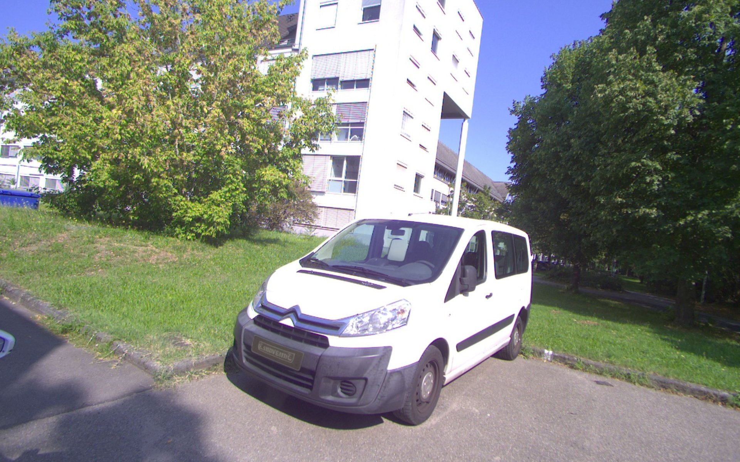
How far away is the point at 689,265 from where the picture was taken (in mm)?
9373

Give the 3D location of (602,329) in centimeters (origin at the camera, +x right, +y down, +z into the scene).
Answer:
(529, 195, 871)

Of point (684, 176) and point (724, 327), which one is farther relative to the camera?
point (724, 327)

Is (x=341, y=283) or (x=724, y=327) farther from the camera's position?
(x=724, y=327)

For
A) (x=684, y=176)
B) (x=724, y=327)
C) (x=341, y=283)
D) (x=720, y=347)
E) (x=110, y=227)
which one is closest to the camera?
(x=341, y=283)

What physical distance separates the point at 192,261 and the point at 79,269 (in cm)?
199

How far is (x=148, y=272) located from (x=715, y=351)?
1129 centimetres

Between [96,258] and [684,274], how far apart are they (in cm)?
1351

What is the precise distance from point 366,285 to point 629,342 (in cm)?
665

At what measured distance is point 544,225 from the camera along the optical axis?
16.7 m

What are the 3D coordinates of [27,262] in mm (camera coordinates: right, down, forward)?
(-6341, 372, 6999)

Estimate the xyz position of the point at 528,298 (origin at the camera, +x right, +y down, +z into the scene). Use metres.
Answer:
(2.40, 0.85, 5.79)

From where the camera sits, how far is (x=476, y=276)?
3623mm

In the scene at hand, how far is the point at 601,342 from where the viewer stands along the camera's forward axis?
22.3 ft

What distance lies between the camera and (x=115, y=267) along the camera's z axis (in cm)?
737

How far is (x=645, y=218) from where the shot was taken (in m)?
9.70

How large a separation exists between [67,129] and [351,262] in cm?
1012

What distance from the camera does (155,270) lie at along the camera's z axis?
24.1 ft

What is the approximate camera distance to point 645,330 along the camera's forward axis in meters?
9.27

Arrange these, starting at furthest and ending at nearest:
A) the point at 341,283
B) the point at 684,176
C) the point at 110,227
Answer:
the point at 110,227 → the point at 684,176 → the point at 341,283

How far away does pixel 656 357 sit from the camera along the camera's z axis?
634cm

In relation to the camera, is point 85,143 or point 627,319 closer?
point 85,143

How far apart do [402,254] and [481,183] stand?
2879 inches
